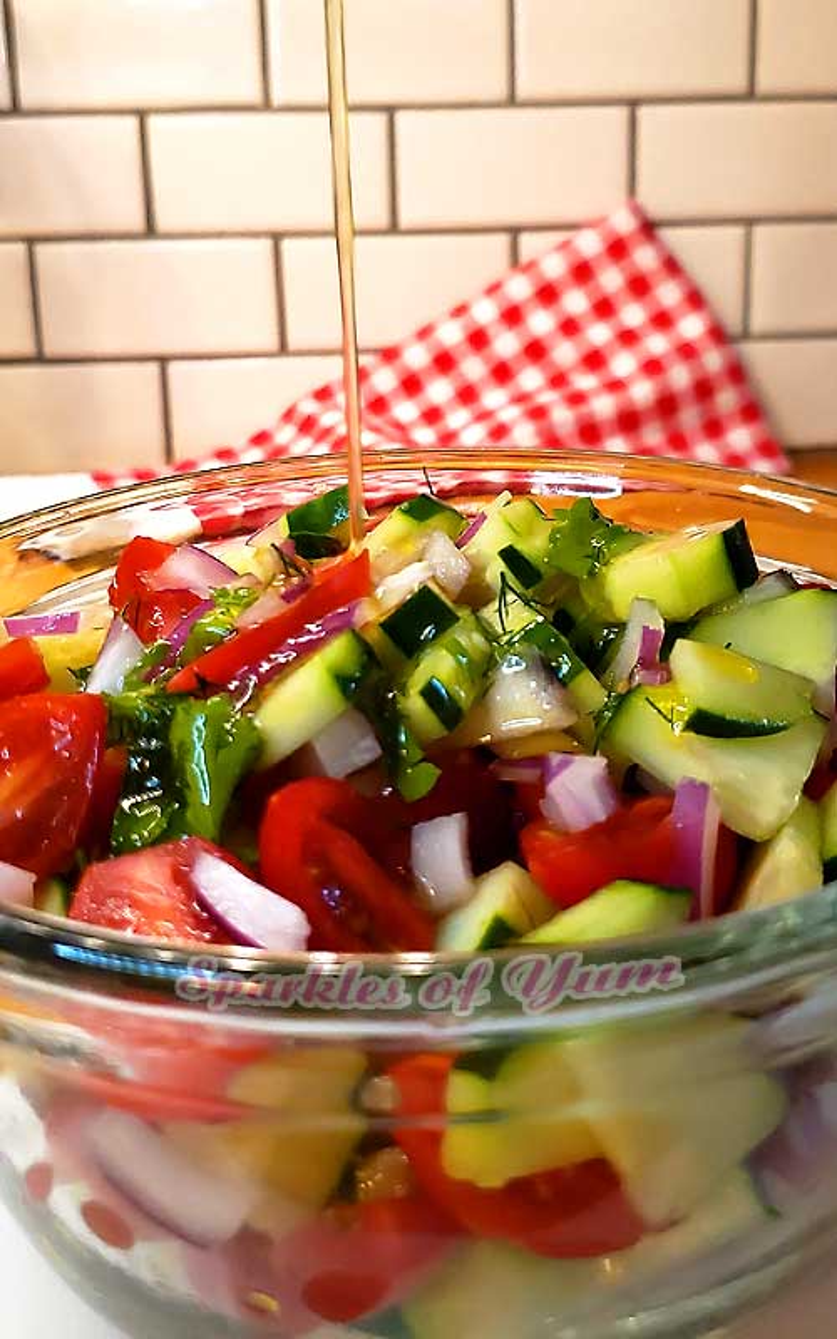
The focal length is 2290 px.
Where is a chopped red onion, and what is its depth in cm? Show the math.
Position in the image: (168, 1180)
Endpoints: (87, 1127), (240, 1227)
Size in pixels = √((240 - 87)² + (1227 - 1127)²) = 183 px
Actual size ≈ 4.1 cm
Depth = focal length × actual size / size in pixels = 2290 × 4.1 / 183 = 51.3 cm
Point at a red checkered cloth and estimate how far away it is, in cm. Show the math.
Position in the image: (551, 369)
Endpoints: (99, 474), (727, 343)
Size in pixels = √((727 - 99)² + (474 - 343)²) = 642 px
Actual size ≈ 37.1 cm
Depth = focal length × actual size / size in pixels = 2290 × 37.1 / 642 = 132.3 cm
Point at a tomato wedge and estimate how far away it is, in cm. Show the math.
Position in the image: (523, 1202)
Endpoints: (389, 1072), (623, 1249)
Size in pixels = √((623 - 389)² + (1249 - 1072)²) = 293 px
Actual size ≈ 6.5 cm
Depth = focal length × actual size / size in pixels = 2290 × 6.5 / 293 = 50.8 cm
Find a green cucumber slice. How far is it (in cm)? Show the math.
Position in the image: (735, 692)
Endpoints: (672, 670), (809, 715)
Size in pixels = √((809 - 672)² + (715 - 670)²) = 144 px
Actual size ≈ 3.8 cm
Depth = focal length × actual size / size in pixels = 2290 × 3.8 / 144 = 60.4 cm
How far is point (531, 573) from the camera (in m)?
0.68
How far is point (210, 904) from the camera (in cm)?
55.8
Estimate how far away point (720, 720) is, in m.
0.59
